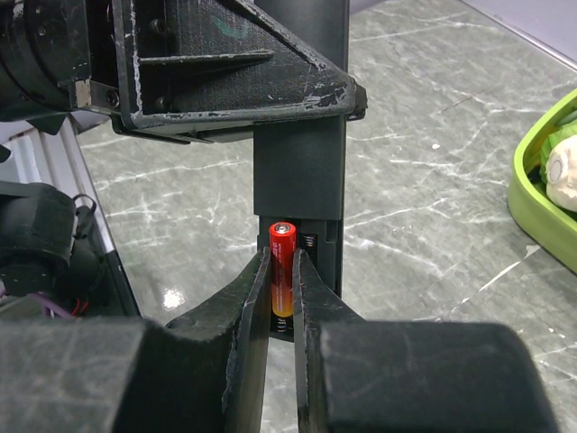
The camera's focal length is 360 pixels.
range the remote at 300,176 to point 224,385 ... 9 centimetres.
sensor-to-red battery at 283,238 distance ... 14 centimetres.
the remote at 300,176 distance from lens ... 14 centimetres.
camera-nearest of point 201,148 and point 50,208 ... Point 50,208.
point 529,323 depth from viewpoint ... 36 centimetres.
